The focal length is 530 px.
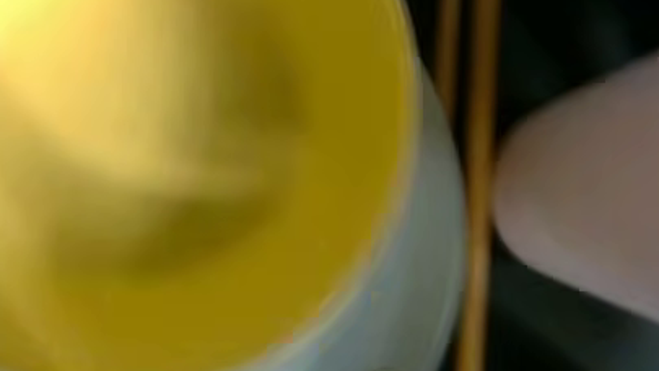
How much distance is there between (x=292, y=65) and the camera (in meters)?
0.15

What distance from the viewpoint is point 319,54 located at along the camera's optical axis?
14.0 cm

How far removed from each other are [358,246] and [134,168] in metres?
0.07

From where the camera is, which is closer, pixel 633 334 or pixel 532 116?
pixel 532 116

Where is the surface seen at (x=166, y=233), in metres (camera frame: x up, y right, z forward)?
(-0.013, -0.044, 0.139)

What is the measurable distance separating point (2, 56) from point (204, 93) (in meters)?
0.06

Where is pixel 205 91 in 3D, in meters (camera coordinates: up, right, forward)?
(0.027, -0.036, 0.153)

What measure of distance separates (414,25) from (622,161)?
0.08m

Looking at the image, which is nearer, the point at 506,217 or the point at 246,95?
the point at 246,95

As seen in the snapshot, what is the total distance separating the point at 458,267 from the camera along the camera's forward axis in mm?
180

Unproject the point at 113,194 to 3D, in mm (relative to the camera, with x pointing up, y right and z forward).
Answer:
(-2, -60, 140)

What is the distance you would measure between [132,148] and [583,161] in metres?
0.12

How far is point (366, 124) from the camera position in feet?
0.43

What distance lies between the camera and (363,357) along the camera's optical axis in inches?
6.72

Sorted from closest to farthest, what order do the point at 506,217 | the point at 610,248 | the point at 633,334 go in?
the point at 610,248
the point at 506,217
the point at 633,334

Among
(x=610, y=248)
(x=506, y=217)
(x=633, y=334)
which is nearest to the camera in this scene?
(x=610, y=248)

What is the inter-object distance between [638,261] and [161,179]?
116 mm

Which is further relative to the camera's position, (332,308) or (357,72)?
(332,308)

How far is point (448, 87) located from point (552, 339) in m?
0.10

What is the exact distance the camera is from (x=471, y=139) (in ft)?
0.60

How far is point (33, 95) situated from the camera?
0.14m

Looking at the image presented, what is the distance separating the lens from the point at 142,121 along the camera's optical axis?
0.488 feet

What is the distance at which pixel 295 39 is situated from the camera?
144 millimetres
